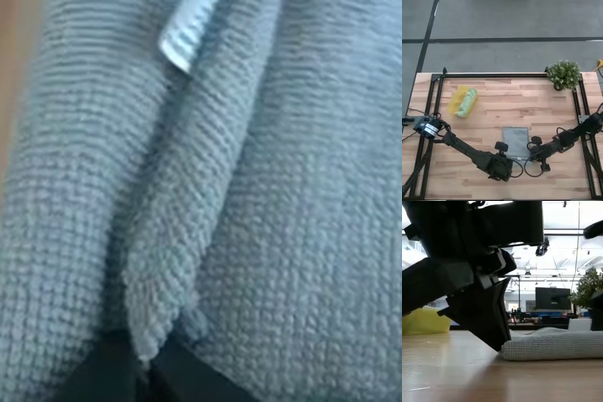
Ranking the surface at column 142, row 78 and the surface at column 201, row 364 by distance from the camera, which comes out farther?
surface at column 142, row 78
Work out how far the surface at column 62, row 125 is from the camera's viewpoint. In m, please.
0.106
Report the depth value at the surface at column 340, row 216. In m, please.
0.111
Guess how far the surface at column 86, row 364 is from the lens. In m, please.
0.086
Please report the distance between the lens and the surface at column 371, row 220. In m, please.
0.111
